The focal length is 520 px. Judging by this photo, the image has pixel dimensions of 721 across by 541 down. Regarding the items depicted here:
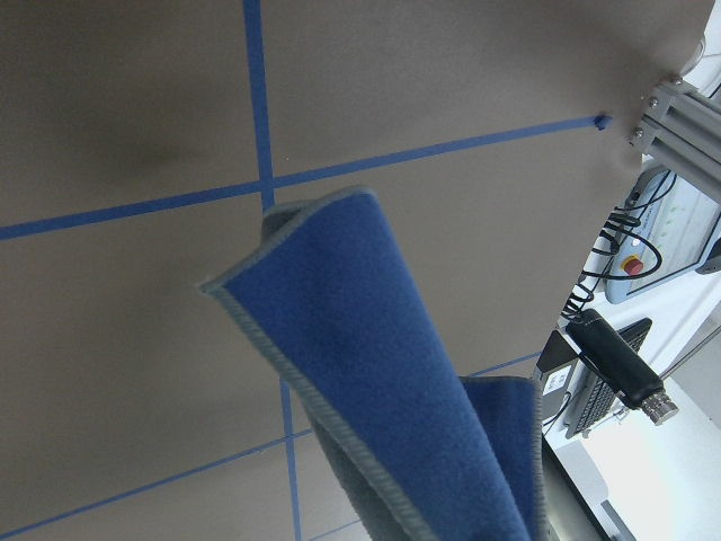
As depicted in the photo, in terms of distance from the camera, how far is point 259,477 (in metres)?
0.713

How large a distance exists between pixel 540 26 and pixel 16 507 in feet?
2.214

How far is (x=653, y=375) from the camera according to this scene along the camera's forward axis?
0.899 metres

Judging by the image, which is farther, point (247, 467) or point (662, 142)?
point (247, 467)

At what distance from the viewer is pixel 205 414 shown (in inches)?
22.24

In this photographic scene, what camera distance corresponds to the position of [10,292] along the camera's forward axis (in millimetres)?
373

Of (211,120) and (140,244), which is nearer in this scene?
(211,120)

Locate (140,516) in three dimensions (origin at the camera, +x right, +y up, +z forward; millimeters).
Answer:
(-278, -306, 657)

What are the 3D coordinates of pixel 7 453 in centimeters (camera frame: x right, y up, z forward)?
(-32.8, -16.7, 48.4)

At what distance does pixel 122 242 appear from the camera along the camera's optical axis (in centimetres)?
38.2

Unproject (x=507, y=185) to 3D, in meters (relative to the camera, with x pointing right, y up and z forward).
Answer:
(0.142, 0.085, 0.507)

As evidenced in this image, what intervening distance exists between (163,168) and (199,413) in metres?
0.303

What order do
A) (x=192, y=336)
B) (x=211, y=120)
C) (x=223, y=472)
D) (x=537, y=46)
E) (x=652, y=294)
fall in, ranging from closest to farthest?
(x=211, y=120) < (x=537, y=46) < (x=192, y=336) < (x=223, y=472) < (x=652, y=294)

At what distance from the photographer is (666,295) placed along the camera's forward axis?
1.113 metres

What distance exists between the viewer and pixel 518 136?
46.9 centimetres

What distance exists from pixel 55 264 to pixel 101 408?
0.183 meters

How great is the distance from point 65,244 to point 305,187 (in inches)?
6.92

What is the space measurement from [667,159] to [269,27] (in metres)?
0.391

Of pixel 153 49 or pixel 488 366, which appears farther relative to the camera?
pixel 488 366

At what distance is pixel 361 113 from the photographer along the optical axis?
387 mm

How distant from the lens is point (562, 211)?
57.1 cm

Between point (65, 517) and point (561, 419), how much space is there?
3.656ft

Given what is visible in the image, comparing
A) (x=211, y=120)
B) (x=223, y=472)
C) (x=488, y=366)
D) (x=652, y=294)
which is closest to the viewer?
(x=211, y=120)
